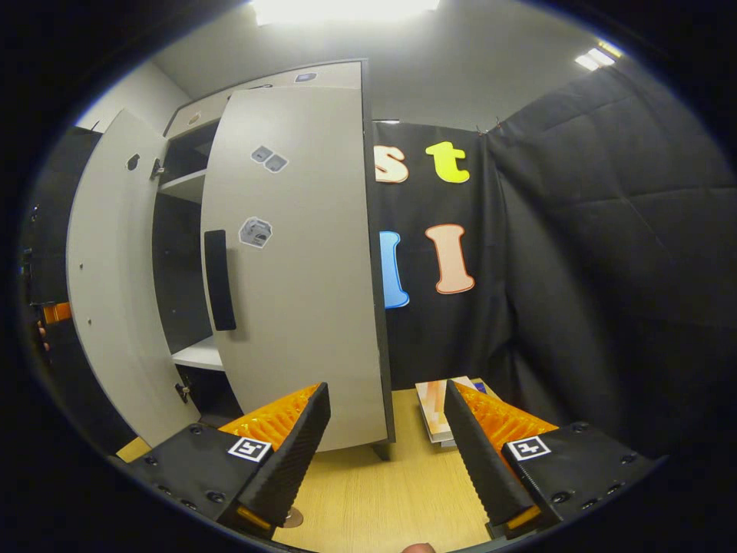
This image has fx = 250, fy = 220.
**Question:** What is the range offset of the spot at (476, 173) behind the spot at (556, 434)? No need to be exact. Tell me briefly.
**Answer:** Around 96 centimeters deeper.

**Question:** What's the distance to the spot at (566, 395) from the camera position? No need to be exact. Tell me briefly.
**Answer:** Depth: 57 centimeters.

**Question:** Tell me the distance between the camera and the spot at (472, 265). No need to be exact. Tell me briefly.
**Answer:** Looks like 99 centimeters.

**Question:** Kindly provide the distance between the spot at (566, 395) and the spot at (476, 173). No need to be exact. Answer in a sentence.
**Answer:** I get 117 centimeters.

**Question:** distance from camera to the spot at (580, 299)? No need to be exact. Tell me briefly.
**Answer:** About 59 centimeters from the camera.

**Question:** What depth does the camera see the spot at (531, 215) at? No need to be exact. Tell me briefly.
**Answer:** Looks like 80 centimeters.

**Question:** Checking: how far is the spot at (492, 108) from my camera right now? No need to be exact. Tell me briefly.
**Answer:** Close to 88 centimeters.

